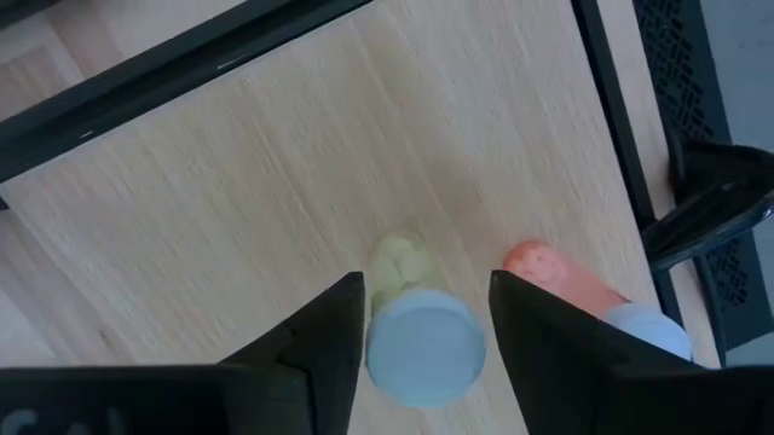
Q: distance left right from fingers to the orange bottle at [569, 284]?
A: That's 5.6 cm to the right.
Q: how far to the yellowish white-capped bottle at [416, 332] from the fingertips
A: About 2.6 cm straight-line.
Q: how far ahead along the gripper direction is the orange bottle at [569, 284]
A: 3.1 cm more.
